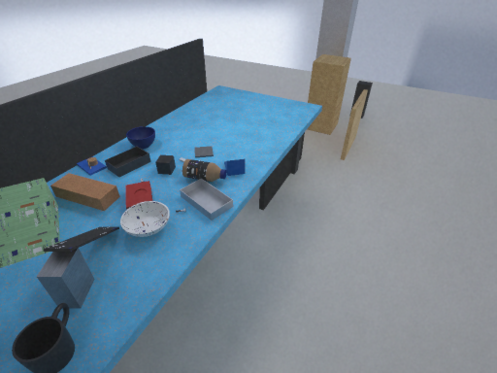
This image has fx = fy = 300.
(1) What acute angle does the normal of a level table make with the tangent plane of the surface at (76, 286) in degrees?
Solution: roughly 0°
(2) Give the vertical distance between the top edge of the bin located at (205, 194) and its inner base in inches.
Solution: roughly 1.0 inches
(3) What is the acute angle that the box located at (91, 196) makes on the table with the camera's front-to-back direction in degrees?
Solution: roughly 70°
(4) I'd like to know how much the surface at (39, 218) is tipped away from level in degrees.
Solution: roughly 29°
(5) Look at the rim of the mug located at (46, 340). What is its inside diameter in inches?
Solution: roughly 2.7 inches
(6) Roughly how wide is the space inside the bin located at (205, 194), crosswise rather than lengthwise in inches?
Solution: roughly 3.1 inches
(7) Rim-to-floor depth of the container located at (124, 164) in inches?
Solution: roughly 1.3 inches
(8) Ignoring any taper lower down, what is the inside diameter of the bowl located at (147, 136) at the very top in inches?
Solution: roughly 3.7 inches
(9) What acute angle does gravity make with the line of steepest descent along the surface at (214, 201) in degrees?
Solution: roughly 89°
